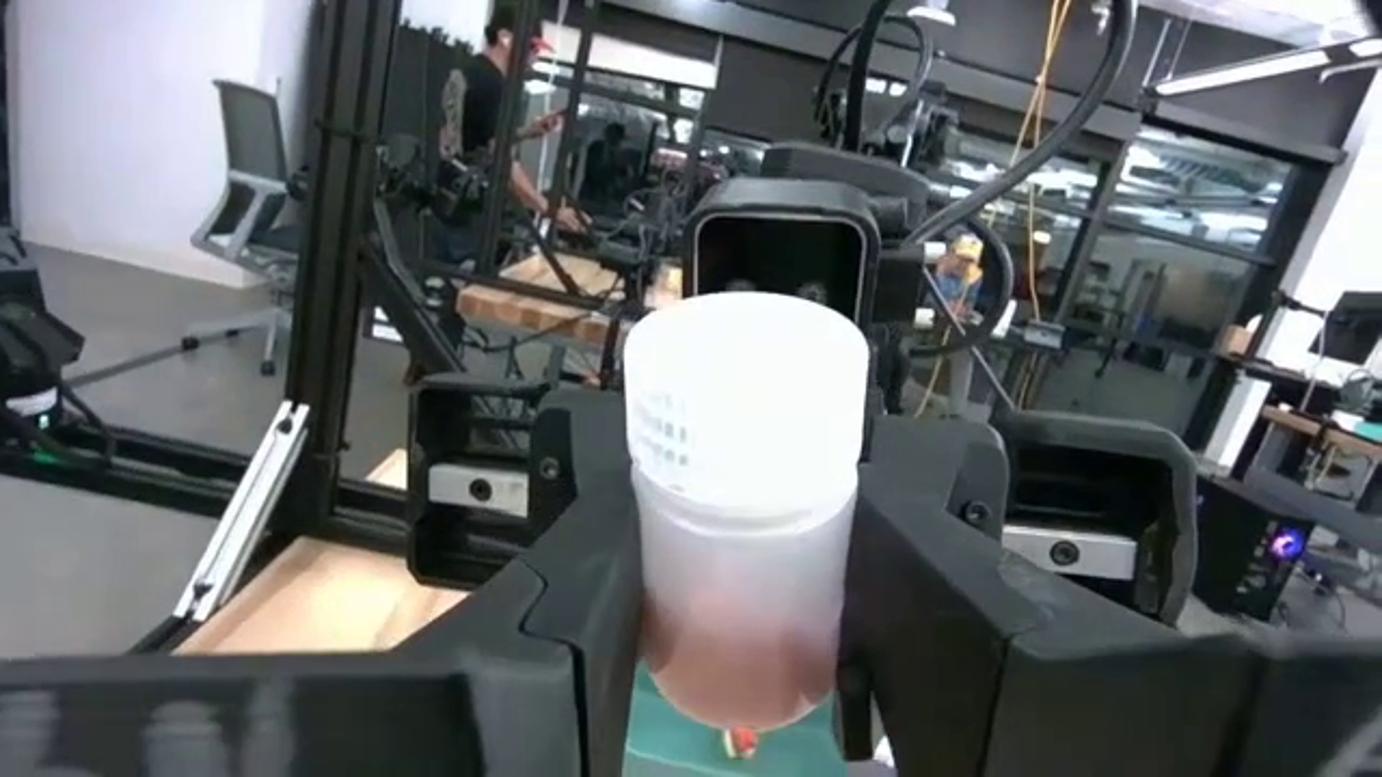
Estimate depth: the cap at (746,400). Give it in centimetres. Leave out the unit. 7.9
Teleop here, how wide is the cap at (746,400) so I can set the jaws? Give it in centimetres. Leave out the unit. 2.9
